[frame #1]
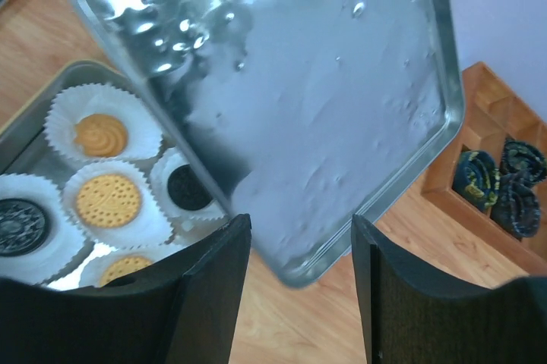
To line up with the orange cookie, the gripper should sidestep left.
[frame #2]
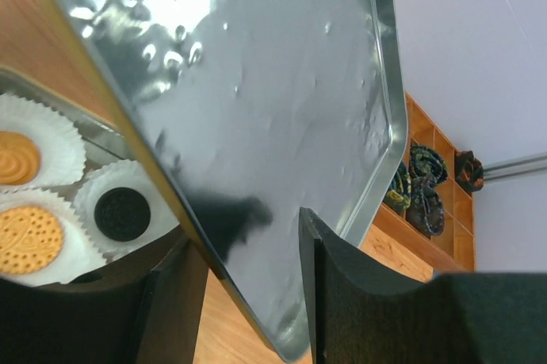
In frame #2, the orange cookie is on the left.
